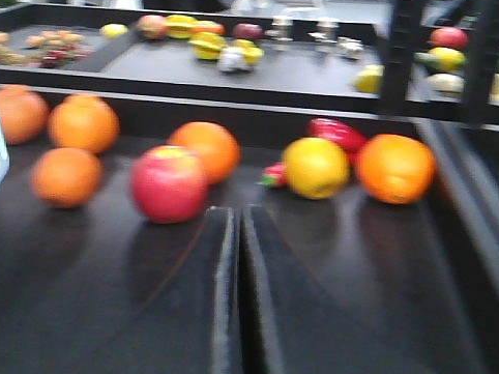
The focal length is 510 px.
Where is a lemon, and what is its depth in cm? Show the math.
Pixel: (316, 165)
Edge pixels: (286, 173), (347, 161)
Apparent span = √((347 − 286)² + (173 − 161)²) = 62 px
Physical span ≈ 8.6 cm
Depth = focal length × physical span / apparent span = 510 × 8.6 / 62 = 70.7 cm
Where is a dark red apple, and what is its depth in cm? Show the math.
Pixel: (242, 30)
Edge pixels: (233, 30), (263, 33)
Apparent span = √((263 − 233)² + (33 − 30)²) = 30 px
Physical span ≈ 8.8 cm
Depth = focal length × physical span / apparent span = 510 × 8.8 / 30 = 149.6 cm
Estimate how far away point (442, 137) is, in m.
0.767
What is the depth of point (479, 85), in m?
0.795
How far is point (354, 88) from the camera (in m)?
1.142
